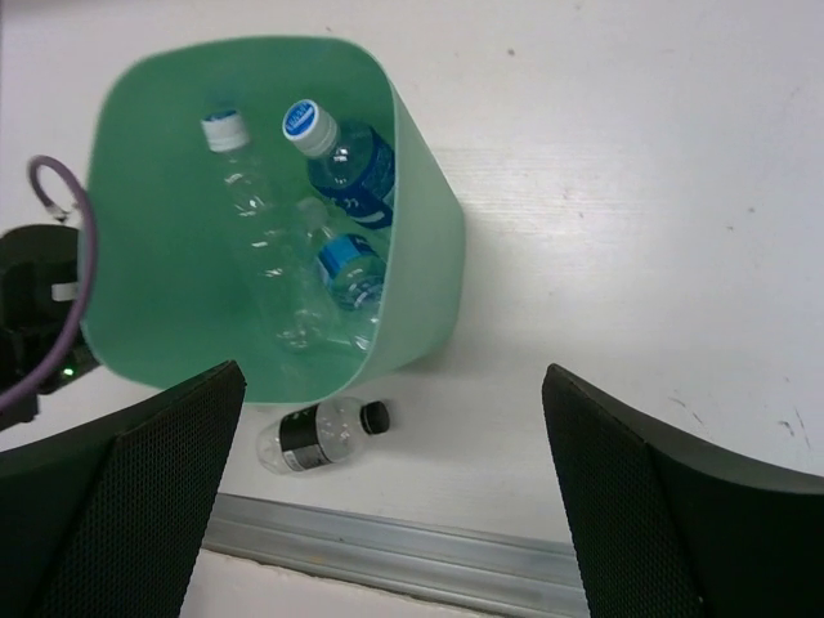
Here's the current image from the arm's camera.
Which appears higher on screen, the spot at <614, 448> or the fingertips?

the fingertips

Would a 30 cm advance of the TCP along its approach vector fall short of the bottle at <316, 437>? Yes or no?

no

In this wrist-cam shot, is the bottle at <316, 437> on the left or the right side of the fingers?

left

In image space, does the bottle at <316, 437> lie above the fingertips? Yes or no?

no

